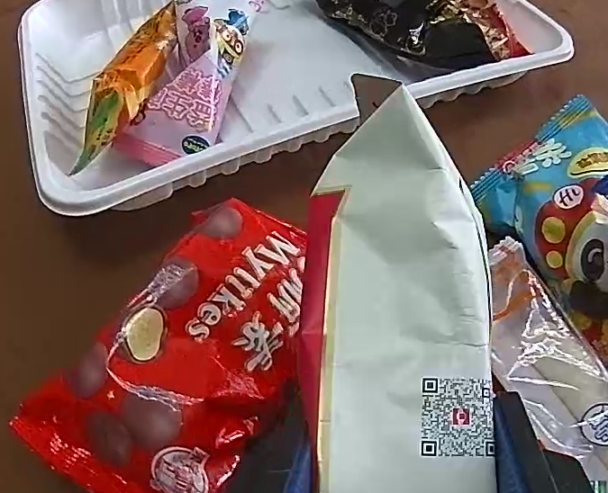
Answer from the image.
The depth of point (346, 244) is 120 millimeters.
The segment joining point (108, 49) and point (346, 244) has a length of 278 millimeters.
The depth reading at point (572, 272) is 200 millimeters.
